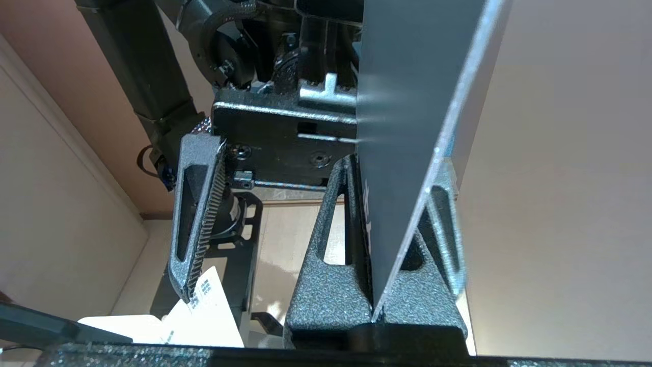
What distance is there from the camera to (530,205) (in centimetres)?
58.6

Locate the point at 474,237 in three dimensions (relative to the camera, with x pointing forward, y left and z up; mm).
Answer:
(960, -436, -152)

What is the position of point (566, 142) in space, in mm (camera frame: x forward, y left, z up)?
(468, -348, 63)

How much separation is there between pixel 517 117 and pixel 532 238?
0.243 metres

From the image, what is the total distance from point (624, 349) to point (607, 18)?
379 mm

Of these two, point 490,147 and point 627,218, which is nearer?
point 627,218

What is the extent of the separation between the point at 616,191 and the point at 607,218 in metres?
0.035

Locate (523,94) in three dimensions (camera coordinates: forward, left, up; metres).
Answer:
(0.618, -0.377, 0.175)

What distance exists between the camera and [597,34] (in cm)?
40.2

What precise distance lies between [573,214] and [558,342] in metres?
0.199

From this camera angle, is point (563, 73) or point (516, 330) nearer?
point (563, 73)

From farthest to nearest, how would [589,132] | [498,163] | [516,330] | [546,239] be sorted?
[498,163], [516,330], [546,239], [589,132]

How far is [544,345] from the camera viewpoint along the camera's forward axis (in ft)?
1.727

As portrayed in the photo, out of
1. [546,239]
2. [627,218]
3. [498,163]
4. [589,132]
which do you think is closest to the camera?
[627,218]

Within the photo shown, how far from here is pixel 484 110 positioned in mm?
882

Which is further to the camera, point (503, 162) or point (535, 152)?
point (503, 162)

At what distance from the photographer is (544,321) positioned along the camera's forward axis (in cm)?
52.7

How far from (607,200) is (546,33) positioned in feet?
1.017

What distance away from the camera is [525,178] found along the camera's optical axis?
607mm

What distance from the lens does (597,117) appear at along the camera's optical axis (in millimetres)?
400

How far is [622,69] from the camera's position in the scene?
35.9 centimetres

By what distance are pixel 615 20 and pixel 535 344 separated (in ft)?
1.653

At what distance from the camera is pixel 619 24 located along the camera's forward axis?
0.366m
